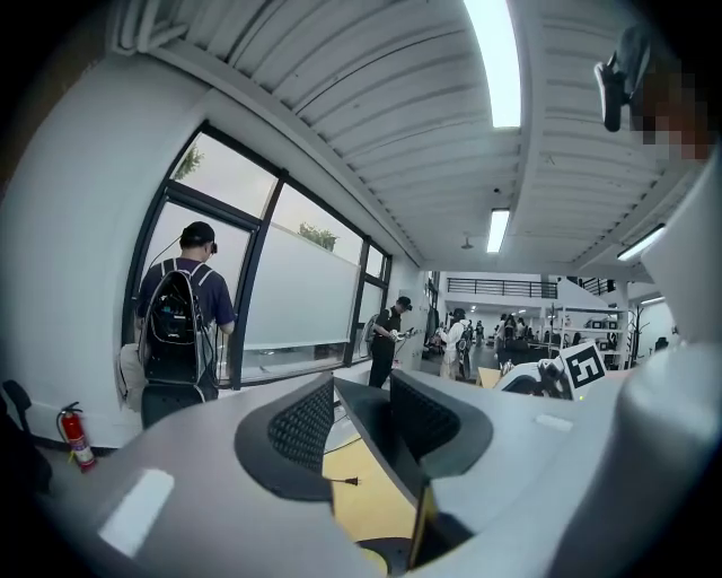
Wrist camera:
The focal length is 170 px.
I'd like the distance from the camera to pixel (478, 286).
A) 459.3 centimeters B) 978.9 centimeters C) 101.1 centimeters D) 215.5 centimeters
A) 459.3 centimeters
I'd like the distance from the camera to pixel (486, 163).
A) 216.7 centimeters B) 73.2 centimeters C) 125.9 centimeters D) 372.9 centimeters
C) 125.9 centimeters
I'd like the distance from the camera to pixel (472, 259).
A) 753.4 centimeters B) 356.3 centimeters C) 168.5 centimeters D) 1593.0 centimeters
B) 356.3 centimeters
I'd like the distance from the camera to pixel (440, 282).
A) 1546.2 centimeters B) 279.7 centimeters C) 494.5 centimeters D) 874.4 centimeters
C) 494.5 centimeters
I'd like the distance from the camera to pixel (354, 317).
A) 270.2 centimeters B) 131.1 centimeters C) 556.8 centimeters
A) 270.2 centimeters
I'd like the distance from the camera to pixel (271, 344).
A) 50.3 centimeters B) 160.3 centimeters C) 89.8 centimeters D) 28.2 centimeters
B) 160.3 centimeters
